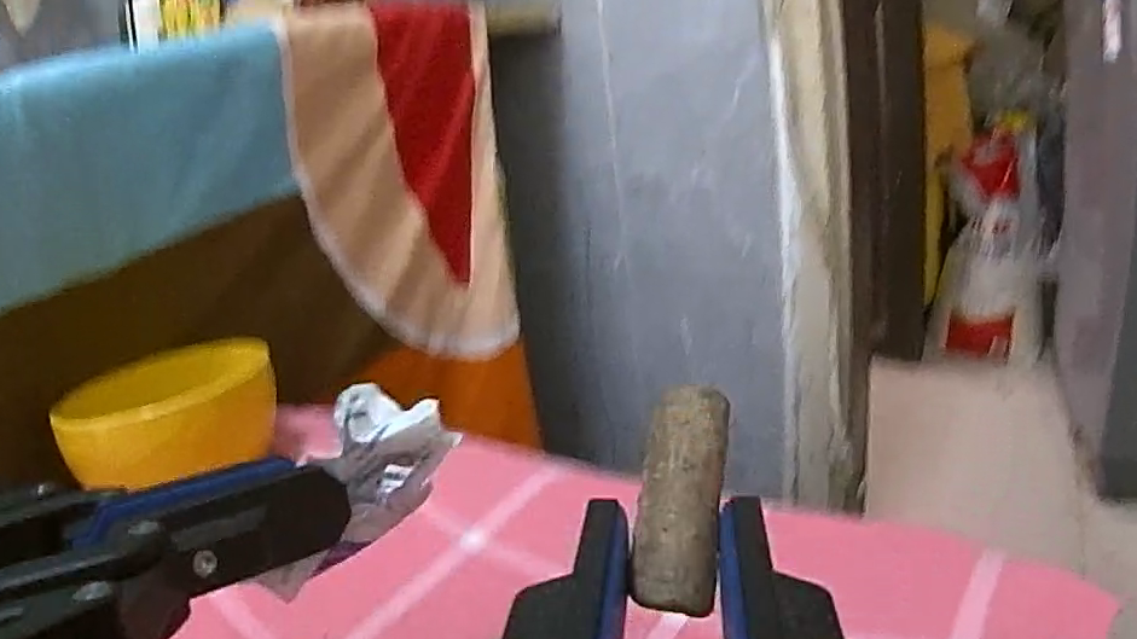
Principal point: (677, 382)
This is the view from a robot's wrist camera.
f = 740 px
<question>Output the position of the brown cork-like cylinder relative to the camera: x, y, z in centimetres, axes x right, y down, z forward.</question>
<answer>0.2, 2.8, 11.4</answer>
